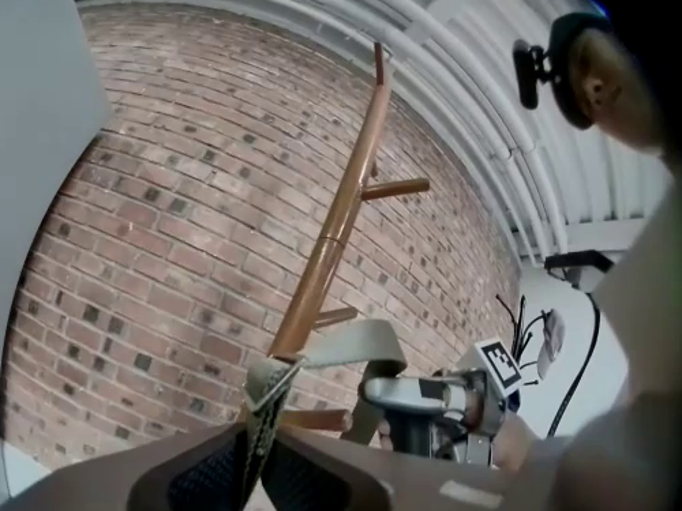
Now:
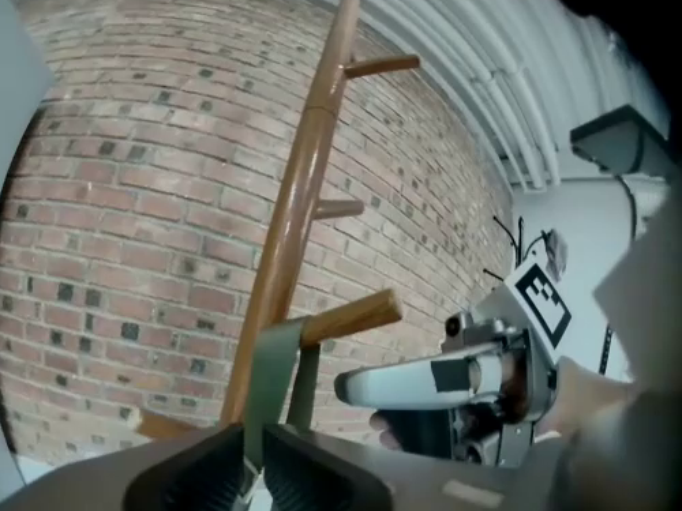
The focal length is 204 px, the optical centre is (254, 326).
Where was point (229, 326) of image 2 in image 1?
[233, 375]
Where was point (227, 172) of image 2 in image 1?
[253, 239]
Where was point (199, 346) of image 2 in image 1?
[202, 388]
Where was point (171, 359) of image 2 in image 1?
[174, 393]
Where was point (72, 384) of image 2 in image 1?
[78, 395]
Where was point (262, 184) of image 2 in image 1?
[282, 254]
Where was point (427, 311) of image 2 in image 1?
hidden
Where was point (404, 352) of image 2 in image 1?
hidden
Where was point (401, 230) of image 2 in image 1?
[404, 306]
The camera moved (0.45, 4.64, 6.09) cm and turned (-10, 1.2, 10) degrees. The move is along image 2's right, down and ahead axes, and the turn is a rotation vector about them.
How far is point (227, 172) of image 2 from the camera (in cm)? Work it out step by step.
Same point in image 1: (253, 239)
Lens distortion: too large to triangulate
Estimated depth ≈ 41.0 cm
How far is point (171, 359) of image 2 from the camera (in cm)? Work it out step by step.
Same point in image 1: (174, 393)
Lens distortion: small
With the camera's turn undone = (174, 393) rotated by (10, -1.2, -10) degrees = (182, 368)
Disparity in x = 182 − 171 = 11 px
Pixels from centre = 182 − 254 = -72 px
Depth = (focal length × move right − pixels from centre × move ahead) ÷ disparity = (204 × 0.45 − (-72) × 6.09) ÷ 11 = (91.8 − (-438.48)) ÷ 11 = 530.28 ÷ 11 = 48.2 cm
